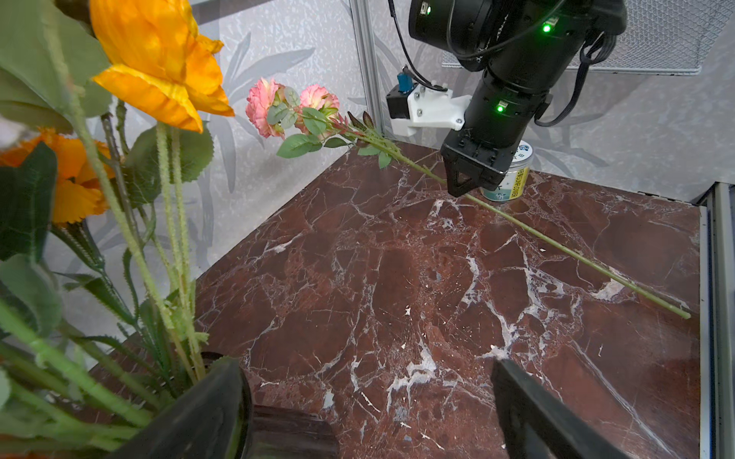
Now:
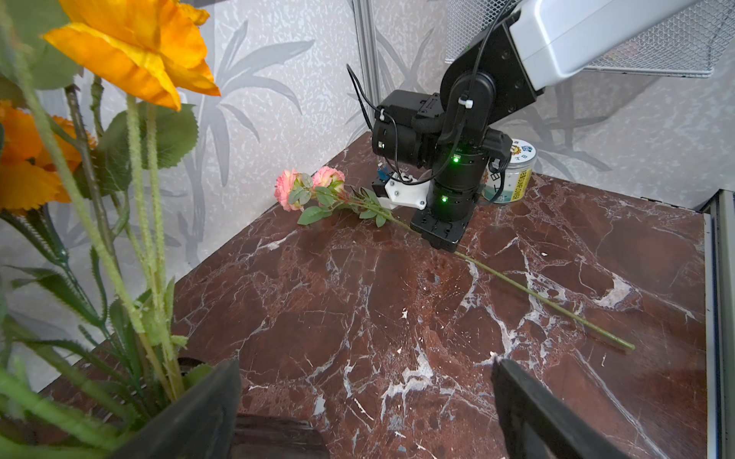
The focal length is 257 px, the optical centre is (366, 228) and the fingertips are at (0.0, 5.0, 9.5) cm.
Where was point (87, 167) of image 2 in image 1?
[120, 183]
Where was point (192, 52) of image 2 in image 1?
[210, 79]
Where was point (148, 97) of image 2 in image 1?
[176, 123]
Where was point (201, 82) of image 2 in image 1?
[218, 105]
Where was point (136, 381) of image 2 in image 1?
[165, 373]
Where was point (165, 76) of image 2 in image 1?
[189, 103]
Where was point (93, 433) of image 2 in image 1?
[136, 414]
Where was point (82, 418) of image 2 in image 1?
[126, 401]
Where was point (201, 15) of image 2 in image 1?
[217, 45]
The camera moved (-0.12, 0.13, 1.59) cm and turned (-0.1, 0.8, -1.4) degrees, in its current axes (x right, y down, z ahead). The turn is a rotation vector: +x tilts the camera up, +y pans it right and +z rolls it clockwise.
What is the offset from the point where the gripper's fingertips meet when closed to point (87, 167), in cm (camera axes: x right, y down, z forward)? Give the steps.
In image 1: (120, 183)
Lens distortion: small
With the camera's turn undone = (120, 183) rotated by (0.1, -0.8, 1.4) degrees = (114, 176)
Disparity in x = 114 - 87 = 27 px
Pixels from centre = 114 - 366 = -252 px
Depth = (focal length * move right - pixels from centre * move ahead) / disparity = (257 * (-0.12) - (-252) * 1.59) / 27 = (-30.84 - (-400.68)) / 27 = 369.84 / 27 = 13.7 cm
Right of the camera: about -14.9 cm
Down from the camera: about -3.0 cm
Offset = (right, down, depth) - fingertips = (-14.9, -3.0, 13.7) - (0.0, 5.0, 9.5) = (-14.9, -8.0, 4.2) cm
Would the fingertips close on that exact spot? no
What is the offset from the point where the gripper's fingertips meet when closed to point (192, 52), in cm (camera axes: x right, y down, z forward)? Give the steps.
In image 1: (210, 79)
Lens distortion: small
With the camera's turn undone = (210, 79) rotated by (0.1, -0.8, 1.4) degrees = (209, 73)
Disparity in y = 73 - 52 = 21 px
Pixels from centre = 73 - 228 = -155 px
Depth = (focal length * move down - pixels from centre * move ahead) / disparity = (257 * 0.13 - (-155) * 1.59) / 21 = (33.41 - (-246.45)) / 21 = 279.86 / 21 = 13.3 cm
Right of the camera: about -9.0 cm
Down from the camera: about -8.5 cm
Offset = (right, down, depth) - fingertips = (-9.0, -8.5, 13.3) - (0.0, 5.0, 9.5) = (-9.0, -13.5, 3.8) cm
Would the fingertips close on that exact spot? no
